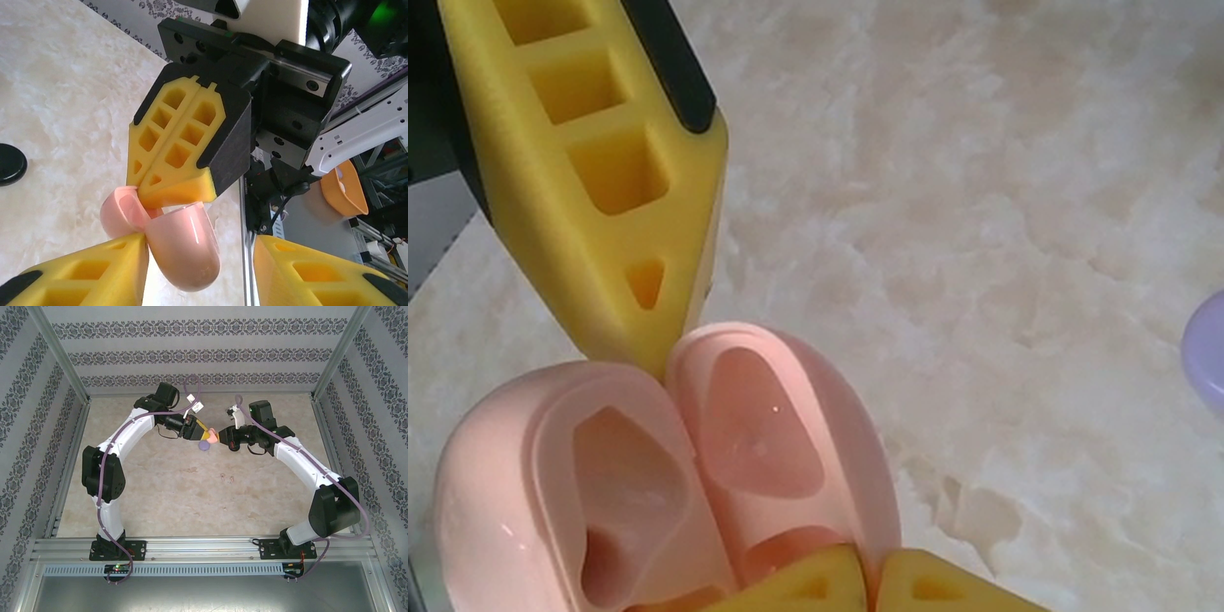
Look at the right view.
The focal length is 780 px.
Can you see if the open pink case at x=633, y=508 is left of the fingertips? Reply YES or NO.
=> YES
